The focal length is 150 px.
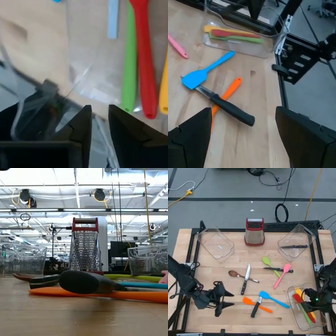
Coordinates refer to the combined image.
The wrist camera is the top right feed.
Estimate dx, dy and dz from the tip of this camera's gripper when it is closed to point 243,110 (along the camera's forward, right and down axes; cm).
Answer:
(22.7, -1.2, 3.9)

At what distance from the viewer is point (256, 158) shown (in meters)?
0.278

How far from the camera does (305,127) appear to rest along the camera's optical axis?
76 mm

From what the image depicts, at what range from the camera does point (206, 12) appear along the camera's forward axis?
548 millimetres

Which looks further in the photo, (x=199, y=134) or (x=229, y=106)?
(x=229, y=106)

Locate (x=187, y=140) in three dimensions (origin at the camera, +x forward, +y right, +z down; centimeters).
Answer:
(5.9, -2.7, 2.3)

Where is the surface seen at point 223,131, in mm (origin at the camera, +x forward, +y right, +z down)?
(282, -55, 91)

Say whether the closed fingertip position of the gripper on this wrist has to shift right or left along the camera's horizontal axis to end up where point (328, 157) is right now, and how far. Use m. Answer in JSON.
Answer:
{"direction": "right", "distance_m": 0.036}

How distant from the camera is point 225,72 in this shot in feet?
1.286

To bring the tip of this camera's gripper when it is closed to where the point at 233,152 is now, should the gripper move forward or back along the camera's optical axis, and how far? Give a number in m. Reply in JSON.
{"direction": "forward", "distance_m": 0.157}

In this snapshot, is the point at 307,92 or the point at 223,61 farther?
the point at 307,92

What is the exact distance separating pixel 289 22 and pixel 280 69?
0.209m

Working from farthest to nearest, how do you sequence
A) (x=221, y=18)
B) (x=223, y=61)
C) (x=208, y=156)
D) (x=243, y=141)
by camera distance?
1. (x=221, y=18)
2. (x=223, y=61)
3. (x=243, y=141)
4. (x=208, y=156)

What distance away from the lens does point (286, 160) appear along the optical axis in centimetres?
30.4

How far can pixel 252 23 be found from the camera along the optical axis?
2.034 ft

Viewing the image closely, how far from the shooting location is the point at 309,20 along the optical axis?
4.108 m

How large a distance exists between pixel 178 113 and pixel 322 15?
548.8cm

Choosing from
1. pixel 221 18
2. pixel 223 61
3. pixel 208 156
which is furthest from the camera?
pixel 221 18

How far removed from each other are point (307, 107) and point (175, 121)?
1694mm

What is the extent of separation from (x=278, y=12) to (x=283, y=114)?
1.969 feet

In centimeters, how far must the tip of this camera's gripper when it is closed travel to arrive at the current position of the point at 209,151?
17.9

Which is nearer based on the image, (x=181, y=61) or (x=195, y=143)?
(x=195, y=143)

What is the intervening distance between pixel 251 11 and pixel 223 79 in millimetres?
238

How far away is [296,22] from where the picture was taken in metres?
3.695

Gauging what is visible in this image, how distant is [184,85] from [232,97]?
110 mm

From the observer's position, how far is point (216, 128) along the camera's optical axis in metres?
0.279

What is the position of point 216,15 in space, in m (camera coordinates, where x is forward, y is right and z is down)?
(0.576, -0.140, -0.267)
